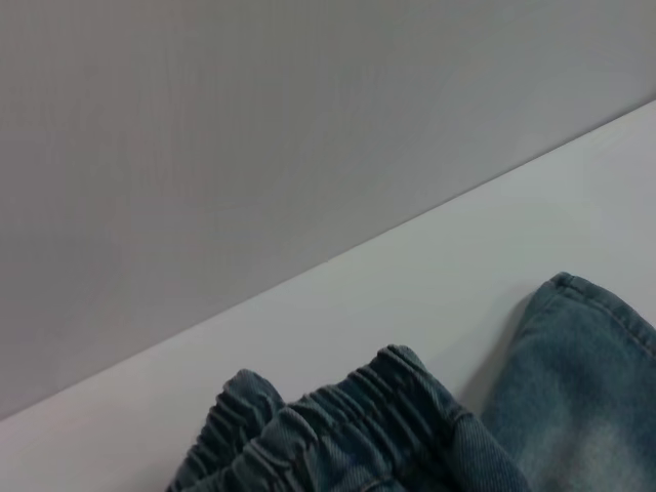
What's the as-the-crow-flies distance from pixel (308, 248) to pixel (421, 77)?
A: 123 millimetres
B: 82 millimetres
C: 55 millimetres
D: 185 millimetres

A

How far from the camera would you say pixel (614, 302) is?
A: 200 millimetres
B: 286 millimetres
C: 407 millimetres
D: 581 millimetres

C

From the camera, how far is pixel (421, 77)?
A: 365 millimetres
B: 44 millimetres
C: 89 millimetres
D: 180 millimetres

A

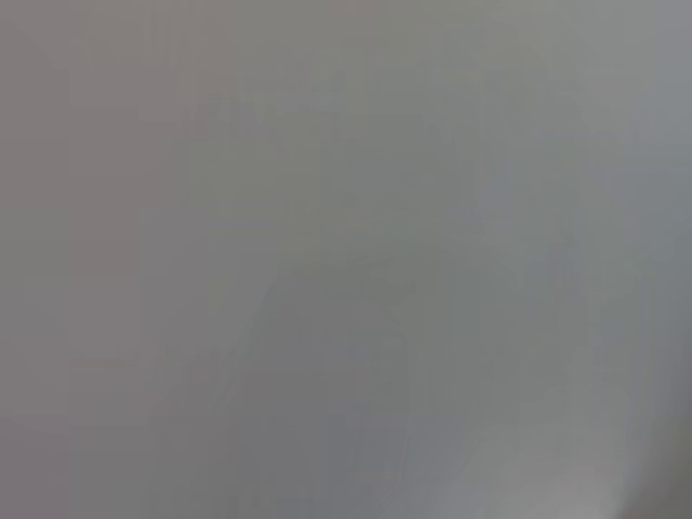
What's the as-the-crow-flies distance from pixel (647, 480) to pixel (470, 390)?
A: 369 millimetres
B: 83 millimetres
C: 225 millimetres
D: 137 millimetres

A

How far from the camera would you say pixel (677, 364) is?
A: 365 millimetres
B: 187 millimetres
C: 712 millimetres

C

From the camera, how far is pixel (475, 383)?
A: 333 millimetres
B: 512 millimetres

B

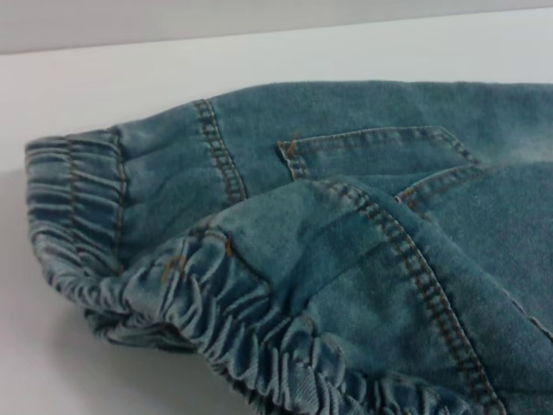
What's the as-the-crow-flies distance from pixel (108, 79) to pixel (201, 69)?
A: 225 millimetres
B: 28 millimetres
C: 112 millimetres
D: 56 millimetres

D

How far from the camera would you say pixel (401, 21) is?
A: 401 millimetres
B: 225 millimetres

A

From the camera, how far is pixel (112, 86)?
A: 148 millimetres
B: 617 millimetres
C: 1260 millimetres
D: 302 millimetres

D

